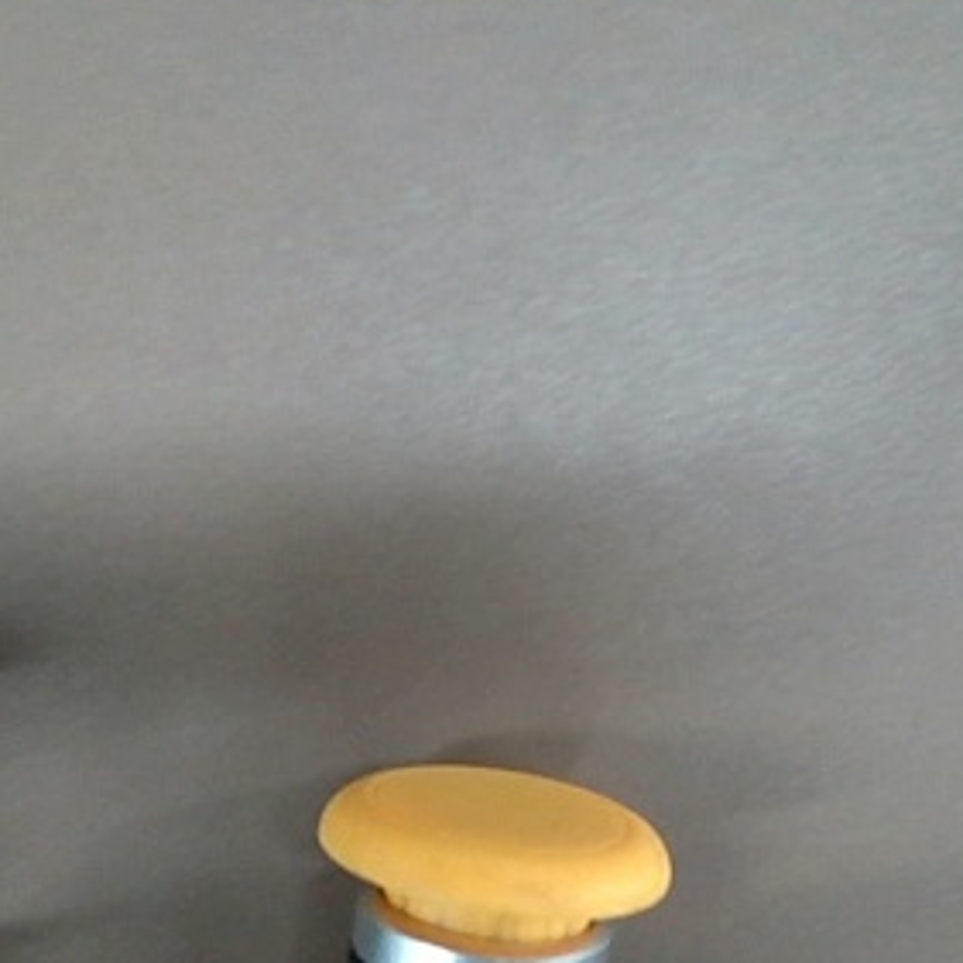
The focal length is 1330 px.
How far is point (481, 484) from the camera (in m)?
0.164
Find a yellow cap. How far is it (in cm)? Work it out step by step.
Pixel: (519, 858)
Endpoints: (319, 830), (668, 880)
Size in pixels = √((668 - 319)² + (880 - 830)²) = 353 px
Actual size ≈ 3.8 cm
Distance = focal length × actual size / size in pixels = 1330 × 3.8 / 353 = 14.3 cm
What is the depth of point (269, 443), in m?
0.162
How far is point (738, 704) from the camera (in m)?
0.169
